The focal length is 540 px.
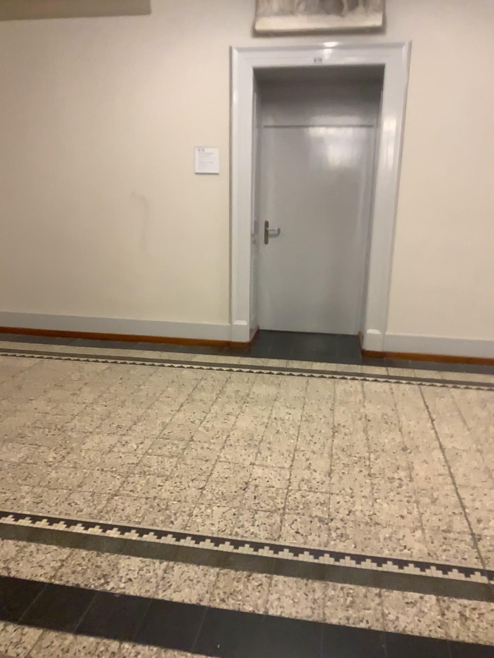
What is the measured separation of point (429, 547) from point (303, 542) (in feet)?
1.66

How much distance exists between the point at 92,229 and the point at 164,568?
3.56m

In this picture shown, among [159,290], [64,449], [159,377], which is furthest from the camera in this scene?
[159,290]

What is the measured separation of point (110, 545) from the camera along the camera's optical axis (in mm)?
2191

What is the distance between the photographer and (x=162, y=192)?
4770mm

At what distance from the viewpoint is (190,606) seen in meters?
1.88

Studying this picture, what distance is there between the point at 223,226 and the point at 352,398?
6.35ft

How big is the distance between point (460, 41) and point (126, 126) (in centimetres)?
275

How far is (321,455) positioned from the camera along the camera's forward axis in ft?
9.75

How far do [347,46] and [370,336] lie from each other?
2327 mm

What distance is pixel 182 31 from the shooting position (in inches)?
175

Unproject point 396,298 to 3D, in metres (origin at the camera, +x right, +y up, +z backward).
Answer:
(1.28, 0.20, -4.64)

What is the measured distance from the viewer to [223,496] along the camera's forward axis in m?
2.56

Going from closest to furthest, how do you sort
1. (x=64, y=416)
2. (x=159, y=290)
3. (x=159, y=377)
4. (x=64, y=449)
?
(x=64, y=449) → (x=64, y=416) → (x=159, y=377) → (x=159, y=290)

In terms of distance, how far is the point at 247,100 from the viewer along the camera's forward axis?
446 centimetres

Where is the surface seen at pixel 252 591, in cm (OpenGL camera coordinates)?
(2, -97, -196)

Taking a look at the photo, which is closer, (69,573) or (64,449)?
(69,573)

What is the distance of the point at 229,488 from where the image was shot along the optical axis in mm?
2627

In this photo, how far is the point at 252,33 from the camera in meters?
4.32

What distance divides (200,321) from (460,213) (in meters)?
2.39

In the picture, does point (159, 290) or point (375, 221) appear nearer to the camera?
point (375, 221)

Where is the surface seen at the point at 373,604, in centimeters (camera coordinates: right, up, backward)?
(44, -99, -190)
